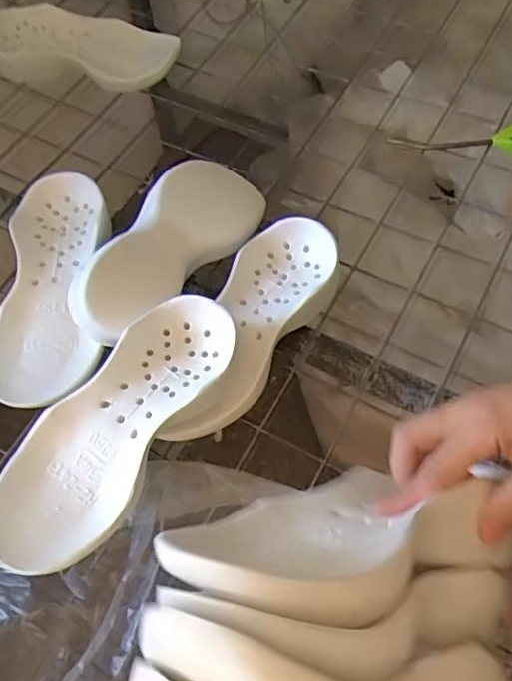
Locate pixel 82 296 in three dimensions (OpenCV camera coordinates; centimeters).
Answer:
(-15.8, -4.0, 53.1)

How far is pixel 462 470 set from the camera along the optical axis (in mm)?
324

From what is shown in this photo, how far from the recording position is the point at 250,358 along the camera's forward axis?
1.772 ft

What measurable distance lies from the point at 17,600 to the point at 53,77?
635 mm

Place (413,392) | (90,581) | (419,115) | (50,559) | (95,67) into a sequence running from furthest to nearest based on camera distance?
1. (419,115)
2. (95,67)
3. (413,392)
4. (90,581)
5. (50,559)

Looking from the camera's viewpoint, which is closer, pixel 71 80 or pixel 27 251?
pixel 27 251

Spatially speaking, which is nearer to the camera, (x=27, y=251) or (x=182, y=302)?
(x=182, y=302)

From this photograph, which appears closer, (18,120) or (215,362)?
(215,362)

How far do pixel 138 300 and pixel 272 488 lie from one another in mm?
211

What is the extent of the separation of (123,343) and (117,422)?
6.9 cm

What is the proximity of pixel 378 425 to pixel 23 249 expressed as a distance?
0.393 metres

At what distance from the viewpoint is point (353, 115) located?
0.955 meters

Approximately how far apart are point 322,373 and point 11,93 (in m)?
0.603

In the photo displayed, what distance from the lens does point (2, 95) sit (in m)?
0.816

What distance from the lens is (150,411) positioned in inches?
19.10

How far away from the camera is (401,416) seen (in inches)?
21.55

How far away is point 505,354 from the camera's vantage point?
0.740 meters

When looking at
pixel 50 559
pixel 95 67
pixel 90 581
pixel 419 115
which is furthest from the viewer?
pixel 419 115

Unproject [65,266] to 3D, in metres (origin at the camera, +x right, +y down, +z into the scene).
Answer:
(-0.193, -0.075, 0.594)

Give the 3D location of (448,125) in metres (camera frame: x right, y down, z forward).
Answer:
(0.290, -0.324, 0.884)

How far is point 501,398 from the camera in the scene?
32.3 centimetres

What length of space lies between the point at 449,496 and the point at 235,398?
0.240 meters

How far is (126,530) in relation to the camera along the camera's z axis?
1.644 ft
